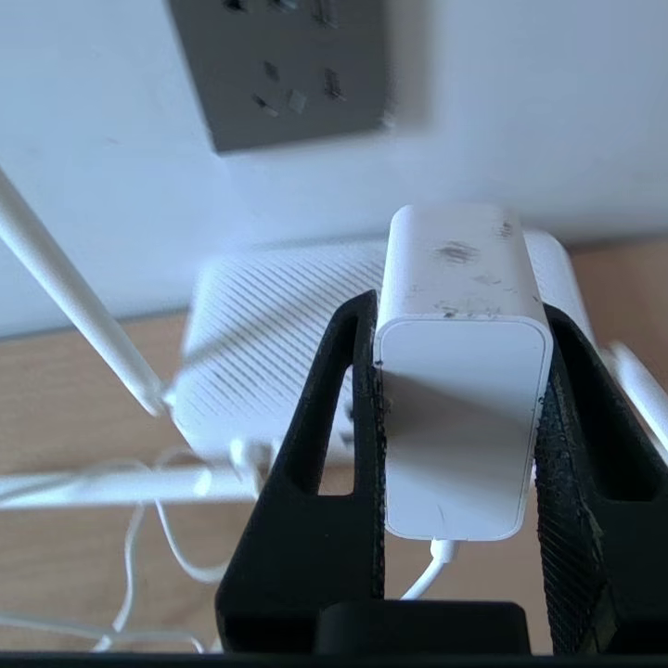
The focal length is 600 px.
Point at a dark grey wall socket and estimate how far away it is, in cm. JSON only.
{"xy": [285, 57], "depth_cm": 24.9}
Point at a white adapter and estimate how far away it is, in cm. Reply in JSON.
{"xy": [462, 335], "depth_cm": 9.9}
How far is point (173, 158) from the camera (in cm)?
28.4
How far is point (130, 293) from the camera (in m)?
0.35
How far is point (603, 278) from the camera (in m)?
0.38
